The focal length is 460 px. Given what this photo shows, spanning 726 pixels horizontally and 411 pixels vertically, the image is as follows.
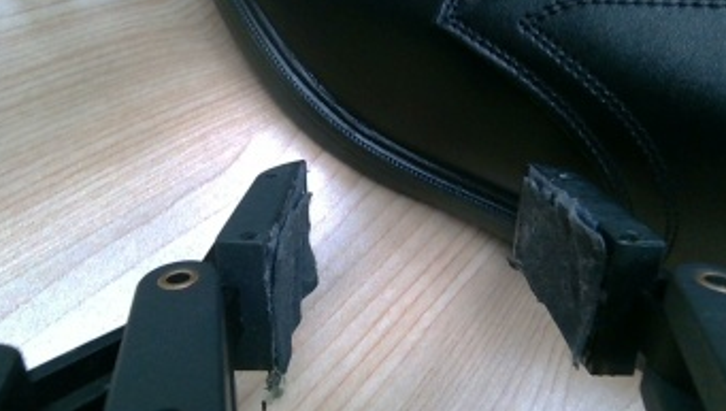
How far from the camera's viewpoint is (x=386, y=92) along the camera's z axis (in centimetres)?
13.0

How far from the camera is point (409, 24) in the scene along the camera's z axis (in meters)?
0.11

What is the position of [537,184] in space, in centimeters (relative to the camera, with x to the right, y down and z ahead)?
(3.7, -0.4, 9.6)

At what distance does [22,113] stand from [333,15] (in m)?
0.09

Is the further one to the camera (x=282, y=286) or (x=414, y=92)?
(x=414, y=92)

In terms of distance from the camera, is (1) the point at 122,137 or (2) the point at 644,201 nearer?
(2) the point at 644,201

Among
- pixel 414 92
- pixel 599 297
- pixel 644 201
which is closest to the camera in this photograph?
pixel 599 297

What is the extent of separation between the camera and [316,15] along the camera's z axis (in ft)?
0.42

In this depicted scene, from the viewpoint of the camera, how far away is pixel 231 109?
15.0 cm

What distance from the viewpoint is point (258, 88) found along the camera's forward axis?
0.512 ft

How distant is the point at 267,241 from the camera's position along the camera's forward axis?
74mm

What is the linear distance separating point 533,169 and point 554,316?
0.110 feet

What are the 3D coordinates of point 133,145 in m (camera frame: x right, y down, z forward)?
(-0.068, -0.018, 0.137)

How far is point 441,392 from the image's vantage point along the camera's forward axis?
0.13 metres

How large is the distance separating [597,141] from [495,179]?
0.104 ft

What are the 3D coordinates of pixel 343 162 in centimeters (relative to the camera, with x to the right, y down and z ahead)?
(-0.6, -1.4, 15.3)

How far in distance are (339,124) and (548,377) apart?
3.95 inches

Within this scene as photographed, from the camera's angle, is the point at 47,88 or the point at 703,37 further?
the point at 47,88

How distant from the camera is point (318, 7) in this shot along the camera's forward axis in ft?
0.42

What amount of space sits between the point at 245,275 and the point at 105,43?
0.12 meters

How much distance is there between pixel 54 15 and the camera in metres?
0.15

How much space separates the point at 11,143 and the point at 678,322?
0.523 ft

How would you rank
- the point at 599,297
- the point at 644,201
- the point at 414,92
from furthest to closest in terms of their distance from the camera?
the point at 414,92
the point at 644,201
the point at 599,297
